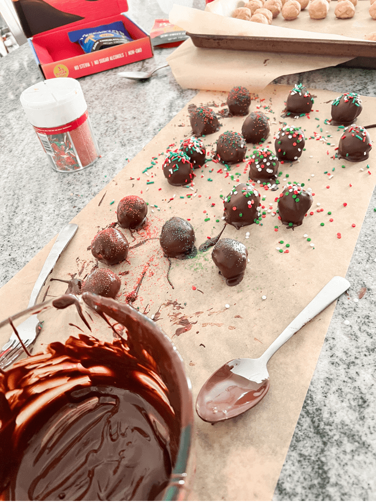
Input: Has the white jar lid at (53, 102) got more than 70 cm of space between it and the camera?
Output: no
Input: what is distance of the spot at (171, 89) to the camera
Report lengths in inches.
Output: 27.7 in
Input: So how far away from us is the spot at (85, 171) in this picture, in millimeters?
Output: 582 mm
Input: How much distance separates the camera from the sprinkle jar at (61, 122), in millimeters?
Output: 510 mm
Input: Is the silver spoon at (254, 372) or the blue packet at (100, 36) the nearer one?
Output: the silver spoon
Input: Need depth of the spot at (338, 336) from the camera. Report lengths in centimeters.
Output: 40.2 cm
